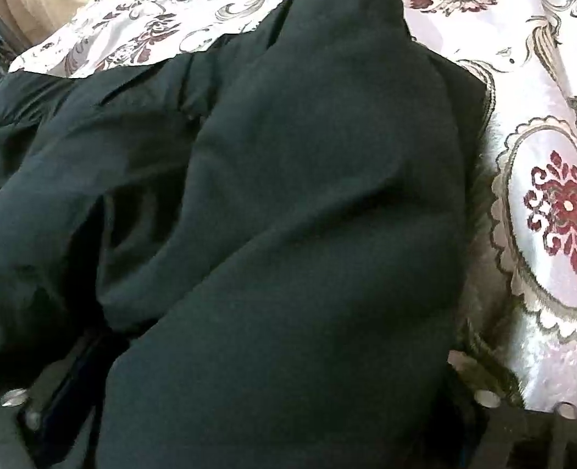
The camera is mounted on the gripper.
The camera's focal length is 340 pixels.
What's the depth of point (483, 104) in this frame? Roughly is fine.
0.13 m
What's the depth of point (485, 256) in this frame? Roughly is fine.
0.10 m
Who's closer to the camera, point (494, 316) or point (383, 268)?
point (383, 268)
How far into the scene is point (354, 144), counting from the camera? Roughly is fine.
0.08 m
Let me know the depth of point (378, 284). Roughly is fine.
0.07 m
